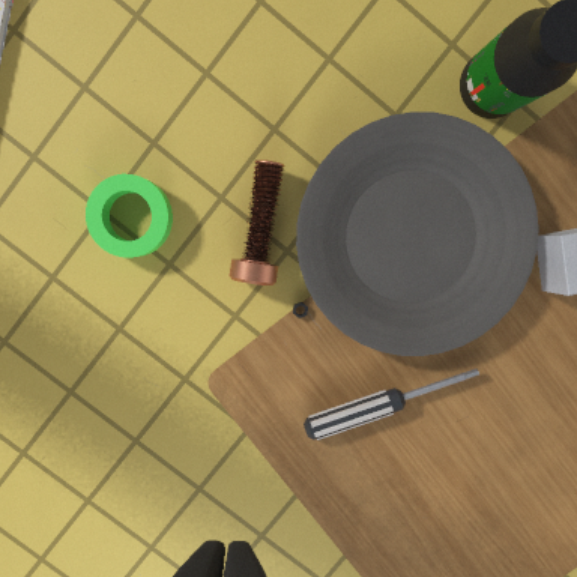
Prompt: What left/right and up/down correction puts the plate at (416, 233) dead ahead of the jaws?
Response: Right 10.7 centimeters, then up 7.2 centimeters.

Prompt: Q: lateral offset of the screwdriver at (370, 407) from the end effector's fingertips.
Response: Right 7.6 centimeters.

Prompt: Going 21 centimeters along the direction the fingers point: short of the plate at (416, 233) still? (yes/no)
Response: Yes.

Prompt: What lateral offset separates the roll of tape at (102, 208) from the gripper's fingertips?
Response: Left 9.8 centimeters.

